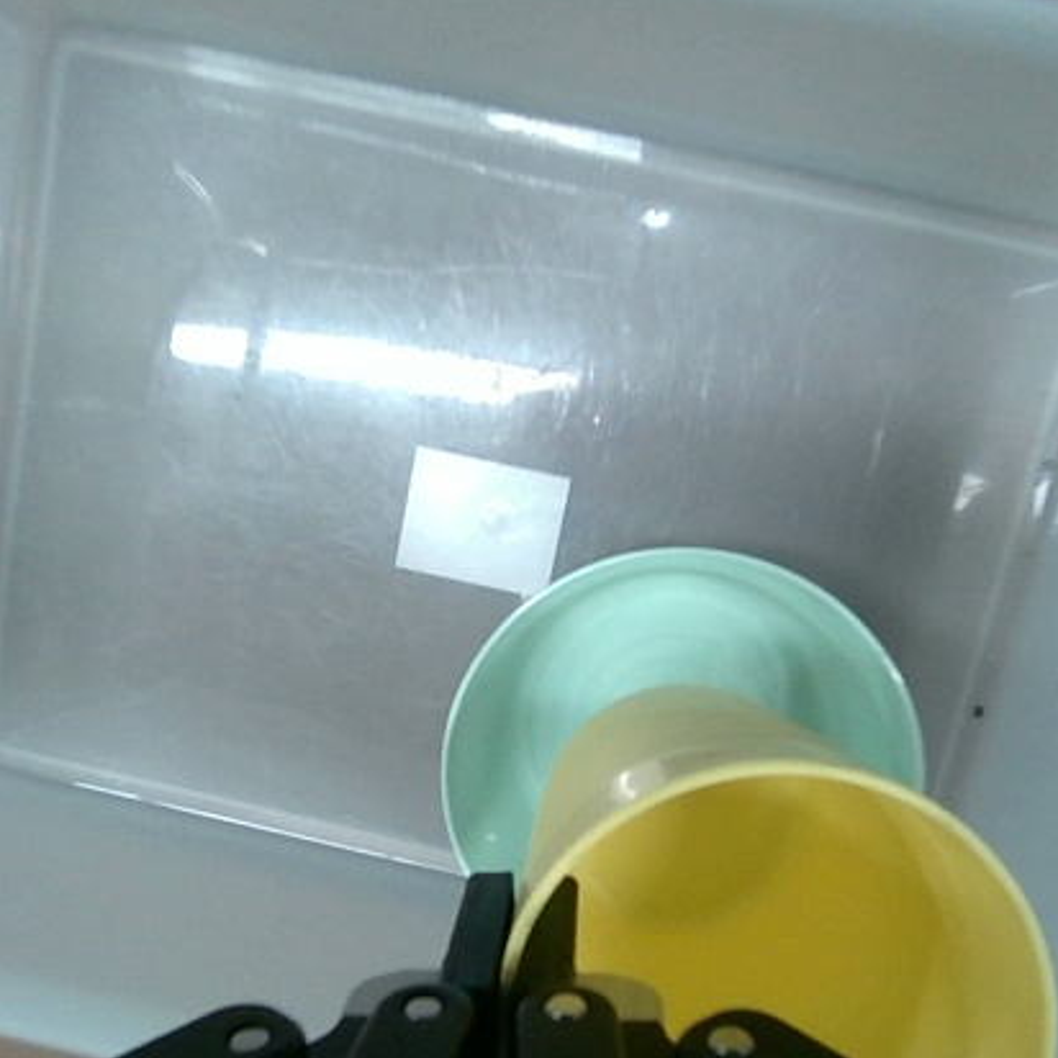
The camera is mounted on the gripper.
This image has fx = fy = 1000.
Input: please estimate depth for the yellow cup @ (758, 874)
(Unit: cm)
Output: around 21.1 cm
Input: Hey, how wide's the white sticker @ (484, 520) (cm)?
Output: around 4.5 cm
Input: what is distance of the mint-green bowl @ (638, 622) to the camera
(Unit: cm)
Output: around 24.5 cm
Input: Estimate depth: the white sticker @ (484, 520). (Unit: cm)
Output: around 29.0 cm
